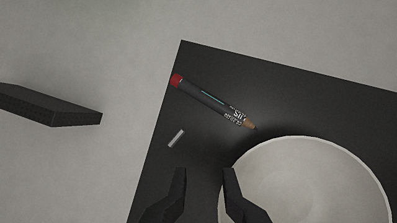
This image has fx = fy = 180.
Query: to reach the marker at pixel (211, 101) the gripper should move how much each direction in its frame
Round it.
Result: 1 cm right; 2 cm up; 12 cm forward.
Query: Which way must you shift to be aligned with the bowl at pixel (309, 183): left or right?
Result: Right.
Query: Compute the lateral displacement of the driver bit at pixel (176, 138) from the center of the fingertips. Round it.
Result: 4 cm left.
